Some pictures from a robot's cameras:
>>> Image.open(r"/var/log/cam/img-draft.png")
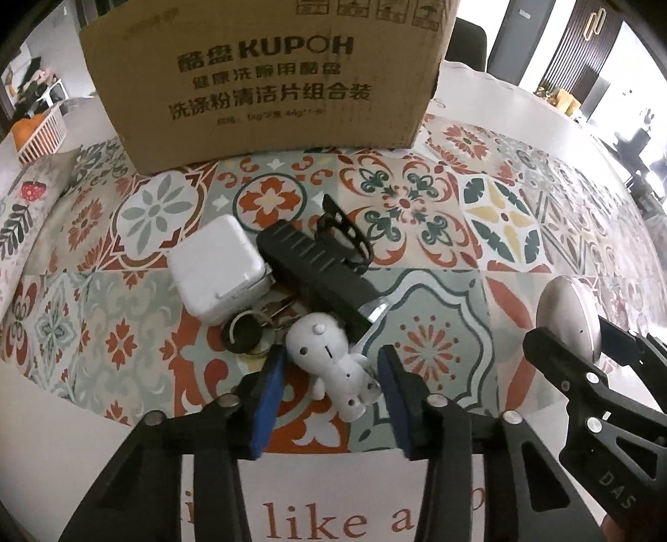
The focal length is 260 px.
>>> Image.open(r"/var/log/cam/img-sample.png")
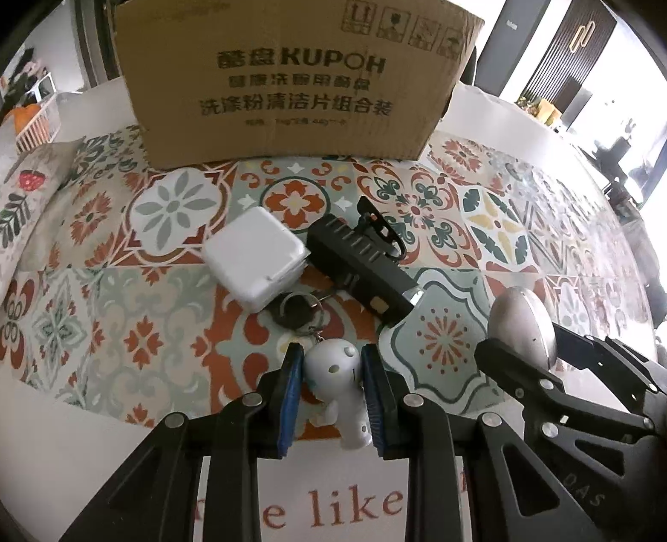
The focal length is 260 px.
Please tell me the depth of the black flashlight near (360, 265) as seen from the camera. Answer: ~13.3 centimetres
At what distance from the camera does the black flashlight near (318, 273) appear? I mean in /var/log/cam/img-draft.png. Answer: ~11.6 centimetres
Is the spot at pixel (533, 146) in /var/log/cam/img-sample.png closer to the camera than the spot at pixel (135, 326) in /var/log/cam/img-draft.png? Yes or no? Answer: No
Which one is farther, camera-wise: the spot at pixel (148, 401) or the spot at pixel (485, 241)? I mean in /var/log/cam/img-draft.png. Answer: The spot at pixel (485, 241)
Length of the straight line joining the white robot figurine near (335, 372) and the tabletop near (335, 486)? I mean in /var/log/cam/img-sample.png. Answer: ~7.2 centimetres
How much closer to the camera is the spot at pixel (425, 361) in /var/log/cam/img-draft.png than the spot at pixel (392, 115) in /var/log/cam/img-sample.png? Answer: 4.0 centimetres
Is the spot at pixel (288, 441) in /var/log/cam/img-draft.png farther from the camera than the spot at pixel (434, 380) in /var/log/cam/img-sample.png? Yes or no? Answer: No
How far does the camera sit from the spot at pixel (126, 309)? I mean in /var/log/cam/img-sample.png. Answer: ~12.6 centimetres
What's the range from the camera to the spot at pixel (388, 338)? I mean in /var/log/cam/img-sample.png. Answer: ~14.6 centimetres
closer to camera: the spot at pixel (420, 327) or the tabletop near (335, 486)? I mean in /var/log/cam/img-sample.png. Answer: The tabletop near (335, 486)
